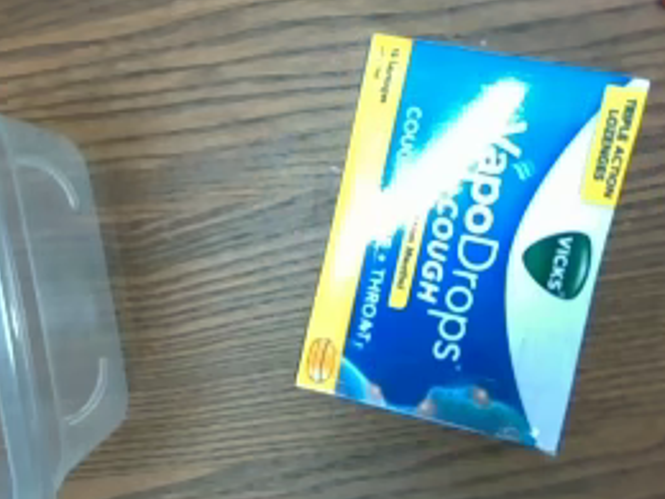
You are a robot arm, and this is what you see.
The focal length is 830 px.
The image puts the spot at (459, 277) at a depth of 9.9 inches.
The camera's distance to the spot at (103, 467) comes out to 11.7 inches.
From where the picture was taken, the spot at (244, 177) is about 11.3 inches away.
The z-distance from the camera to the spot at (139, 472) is 11.6 inches.
